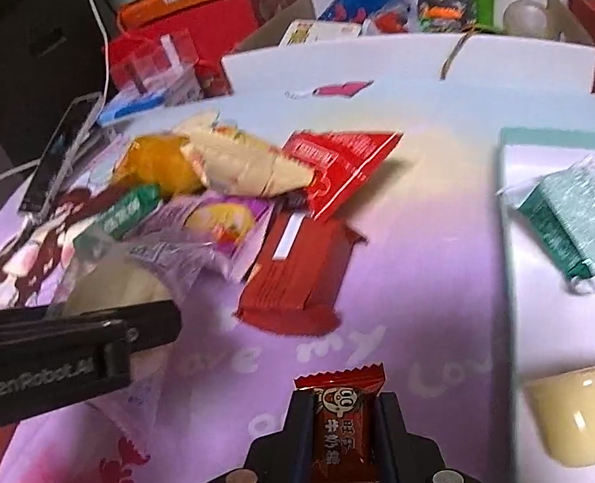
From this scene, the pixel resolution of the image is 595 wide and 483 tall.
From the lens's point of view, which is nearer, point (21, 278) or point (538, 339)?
point (538, 339)

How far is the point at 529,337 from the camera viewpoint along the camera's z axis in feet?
0.530

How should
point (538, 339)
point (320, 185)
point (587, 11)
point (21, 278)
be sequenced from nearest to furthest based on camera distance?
point (538, 339)
point (320, 185)
point (21, 278)
point (587, 11)

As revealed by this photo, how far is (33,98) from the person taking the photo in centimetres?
53.6

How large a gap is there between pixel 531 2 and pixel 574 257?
385 millimetres

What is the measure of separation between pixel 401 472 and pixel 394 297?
130mm

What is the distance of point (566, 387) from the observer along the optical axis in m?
0.114

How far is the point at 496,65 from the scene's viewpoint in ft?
1.092

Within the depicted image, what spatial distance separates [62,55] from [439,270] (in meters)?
0.698

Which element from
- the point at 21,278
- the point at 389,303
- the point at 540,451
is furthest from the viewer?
the point at 21,278

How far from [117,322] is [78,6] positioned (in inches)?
28.89

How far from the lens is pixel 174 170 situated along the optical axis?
28.9cm

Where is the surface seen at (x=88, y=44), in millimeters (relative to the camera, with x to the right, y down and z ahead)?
(-380, -365, 595)

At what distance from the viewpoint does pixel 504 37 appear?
31.5cm

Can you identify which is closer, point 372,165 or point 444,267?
point 444,267

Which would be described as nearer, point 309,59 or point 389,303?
point 389,303

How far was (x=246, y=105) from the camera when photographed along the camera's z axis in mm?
403

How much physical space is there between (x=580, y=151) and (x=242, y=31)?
0.473 metres

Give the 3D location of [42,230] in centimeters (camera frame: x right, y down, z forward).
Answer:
(-26.2, -2.0, 35.6)

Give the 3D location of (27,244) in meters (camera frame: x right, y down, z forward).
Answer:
(-0.276, -0.007, 0.345)

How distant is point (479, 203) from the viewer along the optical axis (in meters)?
0.229

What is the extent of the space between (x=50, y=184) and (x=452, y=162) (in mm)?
407

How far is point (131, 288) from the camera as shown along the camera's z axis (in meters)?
0.166
